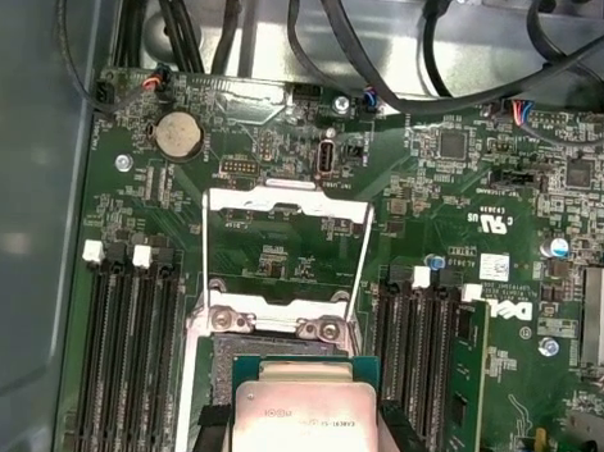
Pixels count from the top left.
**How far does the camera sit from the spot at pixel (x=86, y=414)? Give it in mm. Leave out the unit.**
214

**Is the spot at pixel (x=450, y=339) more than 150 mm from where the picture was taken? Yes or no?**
Yes.

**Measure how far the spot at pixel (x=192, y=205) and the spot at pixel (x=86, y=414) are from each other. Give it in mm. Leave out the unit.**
101

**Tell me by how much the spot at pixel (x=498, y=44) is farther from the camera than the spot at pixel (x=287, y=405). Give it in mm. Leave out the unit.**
100

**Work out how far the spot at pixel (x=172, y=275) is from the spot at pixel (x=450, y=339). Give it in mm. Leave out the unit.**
122

